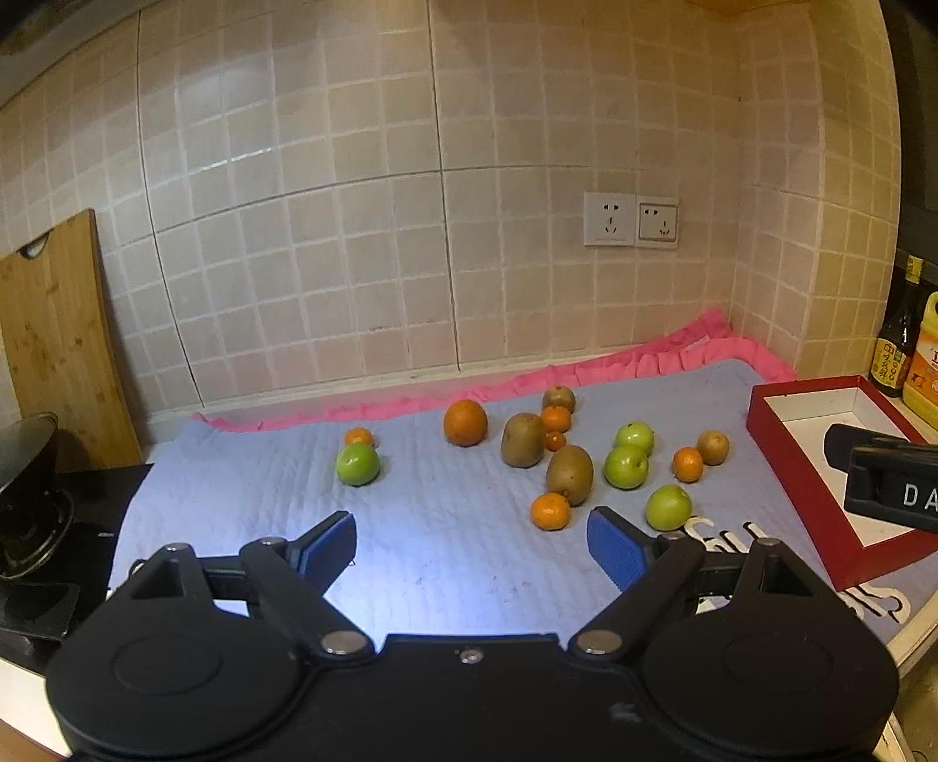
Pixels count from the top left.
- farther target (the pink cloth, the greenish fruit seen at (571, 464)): the pink cloth
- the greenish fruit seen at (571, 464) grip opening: 5.0 cm
